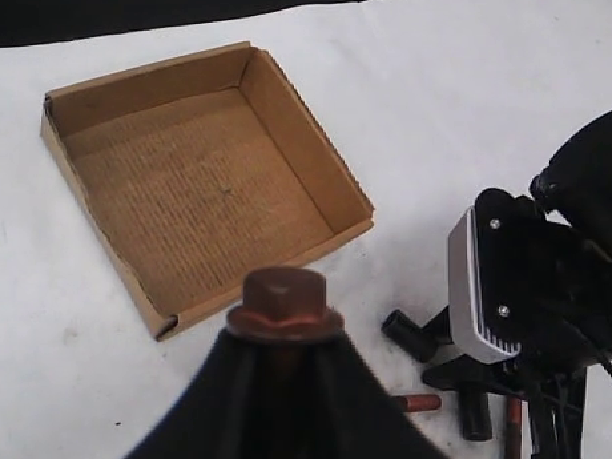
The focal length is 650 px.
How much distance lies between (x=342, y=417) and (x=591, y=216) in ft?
0.743

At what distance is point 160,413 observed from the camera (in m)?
0.355

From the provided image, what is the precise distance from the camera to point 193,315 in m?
0.342

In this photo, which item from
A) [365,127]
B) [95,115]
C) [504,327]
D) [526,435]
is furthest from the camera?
[365,127]

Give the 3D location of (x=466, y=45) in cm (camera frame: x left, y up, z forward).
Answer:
(-15.1, 17.3, 61.9)

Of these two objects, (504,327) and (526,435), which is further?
(526,435)

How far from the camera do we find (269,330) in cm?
10.7

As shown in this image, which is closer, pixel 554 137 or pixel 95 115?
pixel 95 115

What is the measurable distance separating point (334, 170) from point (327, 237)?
0.152 ft

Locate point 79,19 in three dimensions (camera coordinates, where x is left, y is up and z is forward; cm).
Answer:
(15.8, 14.7, 44.5)

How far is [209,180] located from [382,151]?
0.493ft

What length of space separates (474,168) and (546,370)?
0.230 meters

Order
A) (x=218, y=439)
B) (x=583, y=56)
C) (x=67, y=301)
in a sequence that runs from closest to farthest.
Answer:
(x=218, y=439), (x=67, y=301), (x=583, y=56)

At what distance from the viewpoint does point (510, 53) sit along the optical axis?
0.640 meters

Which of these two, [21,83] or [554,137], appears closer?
[21,83]

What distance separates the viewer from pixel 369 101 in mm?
529

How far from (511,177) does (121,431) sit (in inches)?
14.73

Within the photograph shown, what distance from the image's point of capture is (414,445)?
81mm

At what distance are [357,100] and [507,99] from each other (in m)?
0.165

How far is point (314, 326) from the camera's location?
4.30 inches

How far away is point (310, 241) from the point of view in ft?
1.452

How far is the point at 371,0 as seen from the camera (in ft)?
1.936

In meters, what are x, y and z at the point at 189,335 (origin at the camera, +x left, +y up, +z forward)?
(0.067, -0.061, 0.379)
